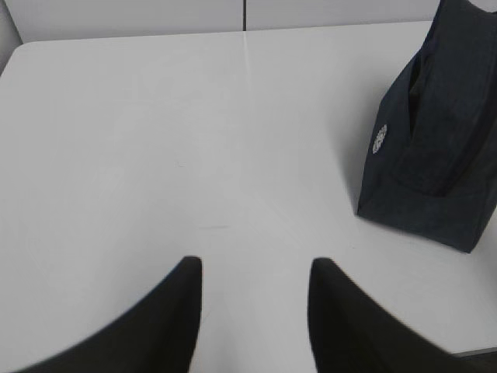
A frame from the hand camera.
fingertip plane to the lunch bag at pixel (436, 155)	0.191 m
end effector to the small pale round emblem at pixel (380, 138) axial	0.284 m
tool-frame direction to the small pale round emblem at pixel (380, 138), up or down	down
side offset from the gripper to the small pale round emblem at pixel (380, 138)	0.132 m to the right
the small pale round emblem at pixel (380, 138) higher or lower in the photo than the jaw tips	higher
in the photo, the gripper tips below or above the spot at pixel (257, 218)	below
